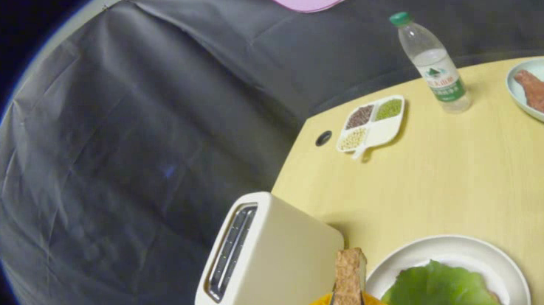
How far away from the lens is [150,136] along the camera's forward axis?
0.743 meters

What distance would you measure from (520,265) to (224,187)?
2.702 ft

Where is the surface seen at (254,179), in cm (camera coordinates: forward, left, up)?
(87.8, 6.5, -10.8)

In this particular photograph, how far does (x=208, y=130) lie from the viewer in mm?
836

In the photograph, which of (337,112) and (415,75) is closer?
(415,75)

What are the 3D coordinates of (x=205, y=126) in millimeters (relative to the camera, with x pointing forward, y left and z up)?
(833, 237, 112)

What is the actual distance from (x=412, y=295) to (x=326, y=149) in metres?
0.457

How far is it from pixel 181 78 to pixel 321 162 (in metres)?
0.610

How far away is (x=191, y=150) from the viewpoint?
0.803 meters

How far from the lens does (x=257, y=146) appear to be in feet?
2.917

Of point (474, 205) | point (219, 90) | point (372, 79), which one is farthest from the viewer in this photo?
point (219, 90)

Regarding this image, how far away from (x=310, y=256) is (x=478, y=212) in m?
0.234

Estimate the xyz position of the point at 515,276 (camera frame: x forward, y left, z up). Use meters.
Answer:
(0.108, -0.223, -0.126)

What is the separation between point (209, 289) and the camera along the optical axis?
26.0 centimetres

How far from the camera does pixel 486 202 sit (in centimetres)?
20.8

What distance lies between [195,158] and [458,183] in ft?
2.472

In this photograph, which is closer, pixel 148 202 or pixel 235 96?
pixel 148 202

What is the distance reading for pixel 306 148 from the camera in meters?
0.692

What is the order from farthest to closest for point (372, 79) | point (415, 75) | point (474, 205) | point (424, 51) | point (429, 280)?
point (372, 79) → point (415, 75) → point (424, 51) → point (474, 205) → point (429, 280)

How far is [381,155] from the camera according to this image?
425 mm

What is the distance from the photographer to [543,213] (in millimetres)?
132

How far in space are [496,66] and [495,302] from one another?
0.534 metres

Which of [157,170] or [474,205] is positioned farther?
[157,170]
